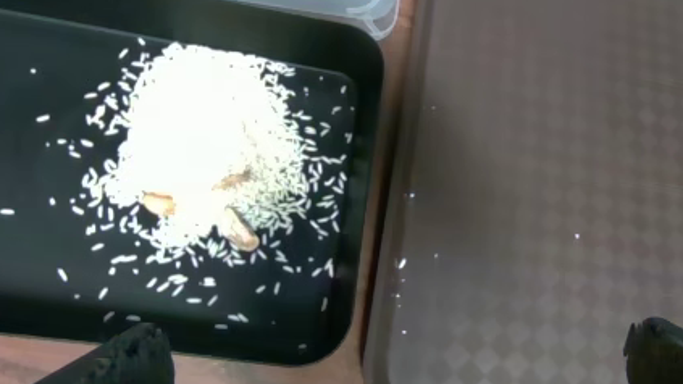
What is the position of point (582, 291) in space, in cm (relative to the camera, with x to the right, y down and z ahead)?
(14.4, 6.0, 30.4)

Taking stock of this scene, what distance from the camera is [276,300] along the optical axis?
288 millimetres

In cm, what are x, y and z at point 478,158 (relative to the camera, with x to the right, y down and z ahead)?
(8.6, -2.1, 32.2)

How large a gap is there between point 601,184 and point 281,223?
20.4 cm

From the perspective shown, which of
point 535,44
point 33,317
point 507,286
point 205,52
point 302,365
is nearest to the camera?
point 302,365

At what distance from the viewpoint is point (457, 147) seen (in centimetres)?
32.3

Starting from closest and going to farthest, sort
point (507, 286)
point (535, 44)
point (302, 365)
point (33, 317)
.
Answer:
point (302, 365) < point (33, 317) < point (507, 286) < point (535, 44)

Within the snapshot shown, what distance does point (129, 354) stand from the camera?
0.087 metres

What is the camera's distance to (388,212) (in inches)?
12.08

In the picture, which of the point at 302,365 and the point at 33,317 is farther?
the point at 33,317

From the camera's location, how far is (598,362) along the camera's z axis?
0.961 feet

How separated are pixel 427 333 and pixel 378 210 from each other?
74mm

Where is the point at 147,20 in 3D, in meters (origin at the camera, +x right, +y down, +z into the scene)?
(-0.112, -0.101, 0.314)

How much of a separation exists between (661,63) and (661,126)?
0.053m

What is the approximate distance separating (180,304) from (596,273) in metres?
0.239

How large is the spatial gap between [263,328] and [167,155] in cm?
10.9

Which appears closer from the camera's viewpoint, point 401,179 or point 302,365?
point 302,365

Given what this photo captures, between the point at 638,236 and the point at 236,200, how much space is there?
0.248 metres

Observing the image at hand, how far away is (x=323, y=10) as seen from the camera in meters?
0.338

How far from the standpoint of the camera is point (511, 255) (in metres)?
0.307

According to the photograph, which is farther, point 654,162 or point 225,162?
point 654,162

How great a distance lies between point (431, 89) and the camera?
333 mm

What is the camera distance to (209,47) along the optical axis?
0.327m
